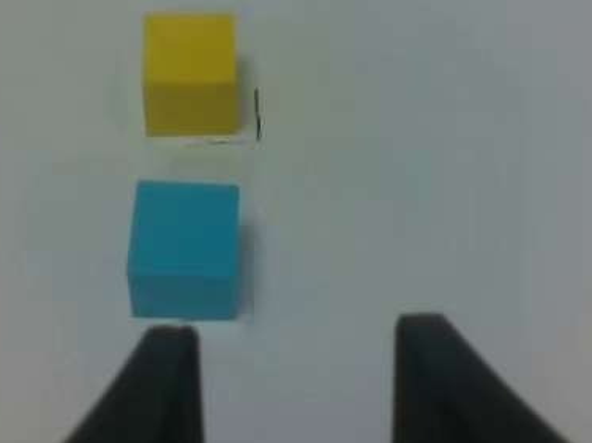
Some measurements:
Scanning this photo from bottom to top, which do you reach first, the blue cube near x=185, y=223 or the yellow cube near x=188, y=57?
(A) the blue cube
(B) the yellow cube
A
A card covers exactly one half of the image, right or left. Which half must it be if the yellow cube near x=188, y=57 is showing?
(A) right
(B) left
A
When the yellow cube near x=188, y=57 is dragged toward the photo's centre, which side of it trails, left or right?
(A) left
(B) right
A
